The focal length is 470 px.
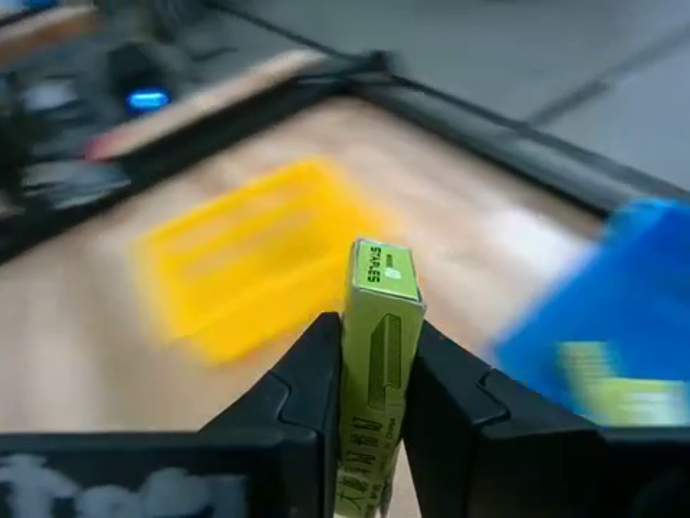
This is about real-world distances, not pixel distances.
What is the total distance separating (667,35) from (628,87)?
531 millimetres

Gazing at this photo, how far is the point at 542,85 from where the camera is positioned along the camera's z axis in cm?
219.0

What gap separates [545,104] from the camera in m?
2.077

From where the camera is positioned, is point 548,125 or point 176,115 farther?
point 548,125

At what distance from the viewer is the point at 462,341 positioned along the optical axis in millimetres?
298

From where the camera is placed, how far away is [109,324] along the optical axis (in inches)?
14.32

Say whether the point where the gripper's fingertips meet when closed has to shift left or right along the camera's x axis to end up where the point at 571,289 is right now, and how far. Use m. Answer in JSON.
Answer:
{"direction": "right", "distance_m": 0.108}

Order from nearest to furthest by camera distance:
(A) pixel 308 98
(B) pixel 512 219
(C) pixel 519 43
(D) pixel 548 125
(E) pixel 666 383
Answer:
(E) pixel 666 383 → (B) pixel 512 219 → (A) pixel 308 98 → (D) pixel 548 125 → (C) pixel 519 43

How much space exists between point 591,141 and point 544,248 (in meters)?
1.754

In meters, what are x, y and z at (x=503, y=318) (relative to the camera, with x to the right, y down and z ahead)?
(0.102, 0.038, 0.304)

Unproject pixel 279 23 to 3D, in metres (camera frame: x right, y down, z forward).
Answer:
(-0.465, -1.666, 3.277)

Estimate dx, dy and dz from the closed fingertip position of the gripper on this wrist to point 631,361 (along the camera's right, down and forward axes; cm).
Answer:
(15.5, 4.0, 15.9)

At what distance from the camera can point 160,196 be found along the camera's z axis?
0.483 meters

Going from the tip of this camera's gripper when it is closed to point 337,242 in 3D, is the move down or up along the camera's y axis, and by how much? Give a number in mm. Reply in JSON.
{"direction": "up", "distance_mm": 31}

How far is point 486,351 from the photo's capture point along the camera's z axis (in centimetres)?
29.0

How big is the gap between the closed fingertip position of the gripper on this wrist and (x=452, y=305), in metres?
0.219

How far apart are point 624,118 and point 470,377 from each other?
2203mm

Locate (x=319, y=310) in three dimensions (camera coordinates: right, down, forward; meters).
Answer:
(-0.018, 0.035, 0.321)

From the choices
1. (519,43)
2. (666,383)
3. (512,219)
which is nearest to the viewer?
(666,383)

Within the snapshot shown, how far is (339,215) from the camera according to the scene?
365 mm

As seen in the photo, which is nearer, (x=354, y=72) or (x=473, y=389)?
(x=473, y=389)

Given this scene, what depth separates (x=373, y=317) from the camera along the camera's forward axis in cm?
8.0

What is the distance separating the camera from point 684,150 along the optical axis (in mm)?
1698

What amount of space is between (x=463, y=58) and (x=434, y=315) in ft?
8.343

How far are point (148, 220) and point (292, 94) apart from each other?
9.15 inches

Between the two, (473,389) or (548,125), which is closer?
(473,389)
